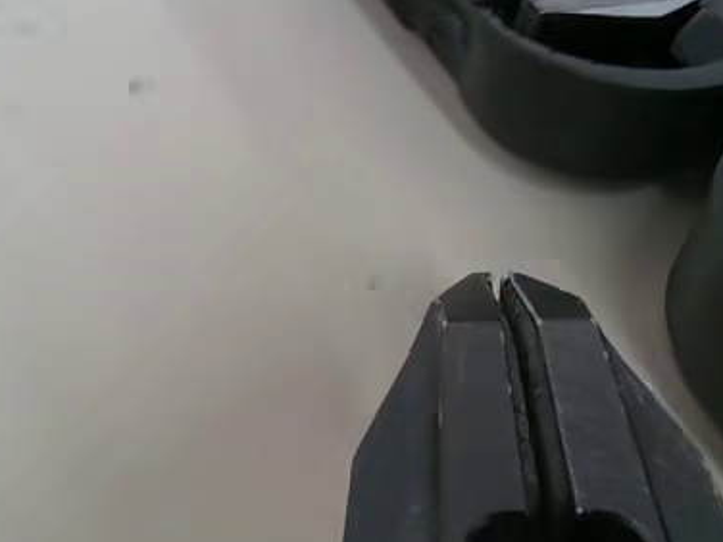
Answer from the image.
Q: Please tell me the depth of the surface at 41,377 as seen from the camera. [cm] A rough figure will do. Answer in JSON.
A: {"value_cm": 11}
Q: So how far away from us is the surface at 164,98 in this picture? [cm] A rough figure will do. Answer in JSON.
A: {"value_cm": 15}
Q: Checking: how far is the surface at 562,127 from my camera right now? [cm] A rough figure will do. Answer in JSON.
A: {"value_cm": 13}
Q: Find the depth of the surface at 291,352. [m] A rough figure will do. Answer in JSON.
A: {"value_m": 0.12}
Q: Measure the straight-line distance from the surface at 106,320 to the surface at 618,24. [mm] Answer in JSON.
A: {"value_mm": 101}
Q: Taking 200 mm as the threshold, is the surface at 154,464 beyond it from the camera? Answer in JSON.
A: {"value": false}
